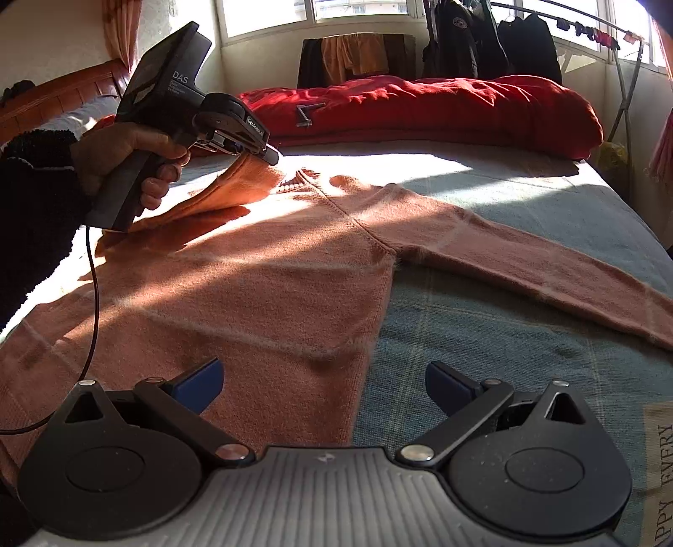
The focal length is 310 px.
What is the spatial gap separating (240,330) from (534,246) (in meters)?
0.318

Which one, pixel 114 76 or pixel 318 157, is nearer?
pixel 318 157

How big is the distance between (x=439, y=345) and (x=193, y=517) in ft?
0.686

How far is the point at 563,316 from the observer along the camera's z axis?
0.222 metres

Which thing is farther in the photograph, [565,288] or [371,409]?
[565,288]

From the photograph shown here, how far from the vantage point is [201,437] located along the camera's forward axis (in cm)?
6.1

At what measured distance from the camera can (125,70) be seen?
1154 millimetres

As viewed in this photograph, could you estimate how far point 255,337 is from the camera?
0.237 metres

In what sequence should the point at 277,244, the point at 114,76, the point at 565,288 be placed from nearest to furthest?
1. the point at 565,288
2. the point at 277,244
3. the point at 114,76

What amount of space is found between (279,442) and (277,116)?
79.3 centimetres

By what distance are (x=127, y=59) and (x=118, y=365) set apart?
6.116 ft

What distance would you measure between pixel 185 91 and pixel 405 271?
0.248 m

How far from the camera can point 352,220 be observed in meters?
0.346

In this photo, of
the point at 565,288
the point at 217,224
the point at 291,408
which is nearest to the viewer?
the point at 291,408

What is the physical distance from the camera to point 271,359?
0.219 meters

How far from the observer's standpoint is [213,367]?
118 millimetres

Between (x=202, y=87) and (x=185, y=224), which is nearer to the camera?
(x=185, y=224)

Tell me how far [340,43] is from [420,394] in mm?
1853

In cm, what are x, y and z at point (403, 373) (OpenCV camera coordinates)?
(5.3, 5.7, 20.5)

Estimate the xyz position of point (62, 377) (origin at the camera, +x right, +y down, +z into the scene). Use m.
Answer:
(-0.255, 0.085, 0.217)

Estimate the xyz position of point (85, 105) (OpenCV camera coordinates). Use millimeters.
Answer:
(-1125, -865, 952)

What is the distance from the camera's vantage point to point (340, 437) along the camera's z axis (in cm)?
16.4

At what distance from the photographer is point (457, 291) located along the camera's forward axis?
10.03 inches
